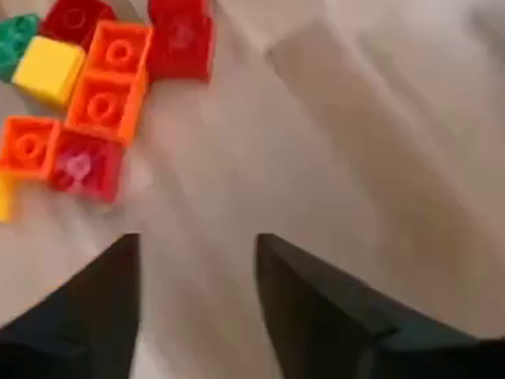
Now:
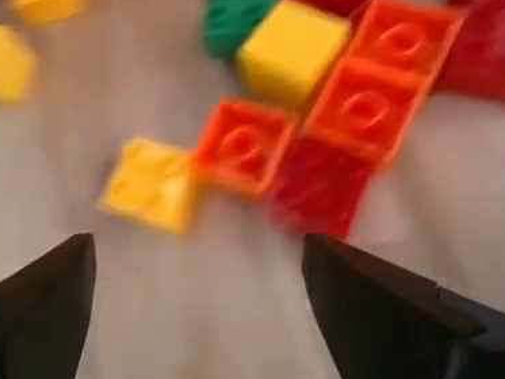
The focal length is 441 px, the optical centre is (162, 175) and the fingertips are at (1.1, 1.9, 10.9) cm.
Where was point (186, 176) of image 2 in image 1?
out of view
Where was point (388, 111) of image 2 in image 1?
[117, 103]
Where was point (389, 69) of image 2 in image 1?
[113, 73]
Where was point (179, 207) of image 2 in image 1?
out of view
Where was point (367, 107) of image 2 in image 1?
[103, 103]
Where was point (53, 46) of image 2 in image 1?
out of view
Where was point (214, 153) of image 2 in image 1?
[10, 158]
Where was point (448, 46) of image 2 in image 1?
[146, 51]
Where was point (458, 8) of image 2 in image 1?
[150, 22]
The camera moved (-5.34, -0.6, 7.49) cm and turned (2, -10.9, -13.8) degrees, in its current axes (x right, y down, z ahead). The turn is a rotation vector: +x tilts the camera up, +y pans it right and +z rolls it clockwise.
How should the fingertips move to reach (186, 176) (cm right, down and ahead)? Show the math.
In image 1: out of view, so can't triangulate
Estimated depth ~ 17.6 cm
Right of the camera = (x - centre x) * depth / focal length = (186 - 162) * 17.6 / 441 = 1.0 cm
Down from the camera = (y - centre y) * depth / focal length = (176 - 175) * 17.6 / 441 = 0.0 cm
Offset = (right, down, depth) - fingertips = (1.0, 0.0, 17.6) - (1.1, 1.9, 10.9) = (-0.1, -1.9, 6.7) cm
Is that point where the fingertips would close? no
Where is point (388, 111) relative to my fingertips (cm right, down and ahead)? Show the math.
In image 1: (117, 103)
Lens distortion: small
Corrected for the turn = (117, 103) rotated by (-2, 10.9, 13.8) degrees = (217, 120)
Shift in x = 217 - 388 = -171 px
Pixels from centre = 217 - 162 = 55 px
Depth = (focal length * move right - pixels from centre * move ahead) / shift = (441 * (-5.34) - 55 * 7.49) / (-171) = (-2354.94 - 411.95) / (-171) = -2766.89 / (-171) = 16.2 cm
Right of the camera = (x - centre x) * depth / focal length = (388 - 162) * 16.2 / 441 = 8.3 cm
Down from the camera = (y - centre y) * depth / focal length = (111 - 175) * 16.2 / 441 = -2.4 cm
Offset = (right, down, depth) - fingertips = (8.3, -2.4, 16.2) - (1.1, 1.9, 10.9) = (7.2, -4.3, 5.3) cm
Is that point where the fingertips would close? no
